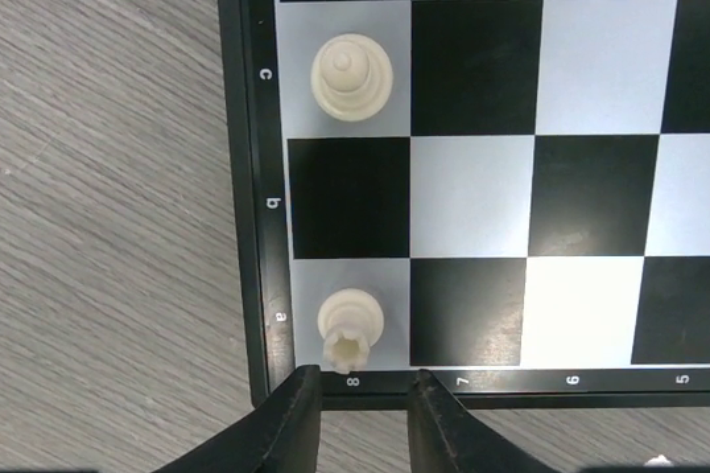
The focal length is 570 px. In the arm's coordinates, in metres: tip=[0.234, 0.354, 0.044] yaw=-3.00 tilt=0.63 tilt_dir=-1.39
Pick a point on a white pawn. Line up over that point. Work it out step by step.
White pawn: at (353, 72)
Spot straight below the gripper: (361, 366)
Offset right in the image ≈ -0.002 m
Offset up in the image ≈ 0.076 m
Image right, in the arm's axes = (cos(yaw), sin(yaw)) = (cos(-3.00), sin(-3.00)) = (-0.990, -0.141)
Image up, in the arm's axes = (-sin(yaw), cos(yaw)) = (0.141, -0.990)
Move = offset right × image right + offset up × image up = -0.002 × (-0.990, -0.141) + 0.076 × (0.141, -0.990) = (0.013, -0.075) m
Goal = tip + move = (0.234, 0.354) + (0.013, -0.075) = (0.247, 0.279) m
Length of the move = √(0.013² + (-0.075)²) = 0.076 m
Lined up before moving (within 0.02 m)? 0.076 ≥ 0.02, so no
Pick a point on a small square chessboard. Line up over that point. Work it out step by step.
Small square chessboard: at (622, 208)
Spot straight below the gripper: (361, 366)
Offset right in the image ≈ 0.068 m
Offset up in the image ≈ 0.044 m
Image right, in the arm's axes = (cos(yaw), sin(yaw)) = (cos(-3.00), sin(-3.00)) = (-0.990, -0.141)
Image up, in the arm's axes = (-sin(yaw), cos(yaw)) = (0.141, -0.990)
Move = offset right × image right + offset up × image up = 0.068 × (-0.990, -0.141) + 0.044 × (0.141, -0.990) = (-0.061, -0.053) m
Goal = tip + move = (0.234, 0.354) + (-0.061, -0.053) = (0.173, 0.301) m
Length of the move = √((-0.061)² + (-0.053)²) = 0.081 m
Lined up before moving (within 0.02 m)? 0.081 ≥ 0.02, so no
